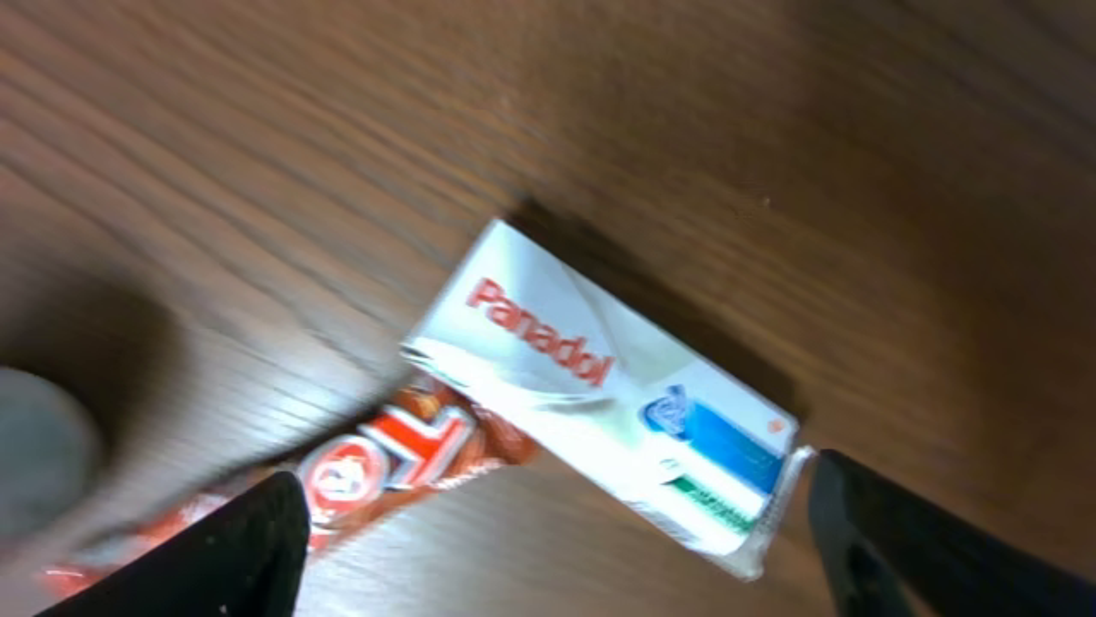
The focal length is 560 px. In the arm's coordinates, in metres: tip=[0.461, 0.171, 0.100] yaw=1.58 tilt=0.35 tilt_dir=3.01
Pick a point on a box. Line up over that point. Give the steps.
Box: pixel (526, 336)
Going straight down, the gripper lands at: (530, 402)
Error right in the picture: about -0.002 m
Error up in the picture: about 0.020 m
Picture right, in the arm's axes = (cos(yaw), sin(yaw)) = (cos(1.58), sin(1.58)) = (-0.009, 1.000)
Picture up, in the arm's axes = (-sin(yaw), cos(yaw)) = (-1.000, -0.009)
Move = error right * picture right + error up * picture up = -0.002 * (-0.009, 1.000) + 0.020 * (-1.000, -0.009) = (-0.020, -0.002) m
New position = tip + move = (0.461, 0.171) + (-0.020, -0.002) = (0.441, 0.169) m
Distance to move = sqrt((-0.020)^2 + (-0.002)^2) = 0.02010 m
Lined up to begin with (within 0.02 m)? 0.02010 >= 0.02, so no
